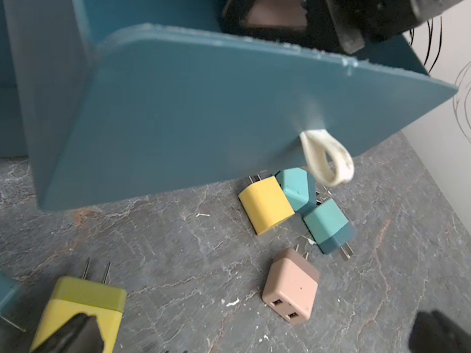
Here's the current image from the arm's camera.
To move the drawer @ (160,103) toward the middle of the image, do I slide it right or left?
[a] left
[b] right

[b]

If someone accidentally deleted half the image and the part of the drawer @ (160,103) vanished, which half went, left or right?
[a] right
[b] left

[b]

